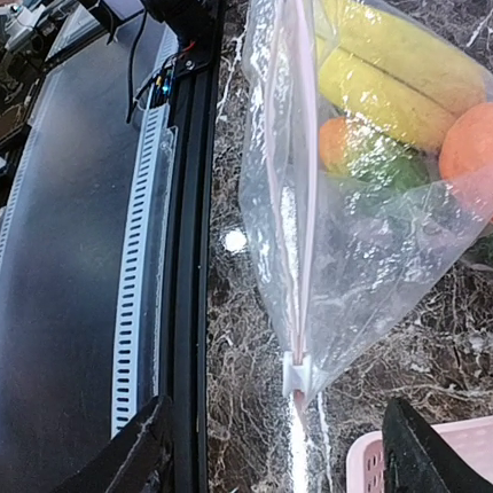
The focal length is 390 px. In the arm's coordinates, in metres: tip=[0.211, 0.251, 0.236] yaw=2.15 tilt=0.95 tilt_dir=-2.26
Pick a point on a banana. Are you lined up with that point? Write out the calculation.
Banana: pixel (456, 92)
Where the gripper would land if it went straight down: (387, 398)
Offset right in the image ≈ 0.078 m
Offset up in the image ≈ 0.164 m
Image right, in the arm's axes = (cos(yaw), sin(yaw)) = (cos(2.15), sin(2.15)) = (-0.547, 0.837)
Image up, in the arm's axes = (-sin(yaw), cos(yaw)) = (-0.837, -0.547)
Move = offset right · image right + offset up · image up = 0.078 · (-0.547, 0.837) + 0.164 · (-0.837, -0.547) = (-0.180, -0.024) m
Target = tip + move = (0.211, 0.251) + (-0.180, -0.024) = (0.031, 0.227) m
Distance to move = √((-0.180)² + (-0.024)²) = 0.182 m
Lined up (within 0.02 m)? 0.182 ≥ 0.02, so no
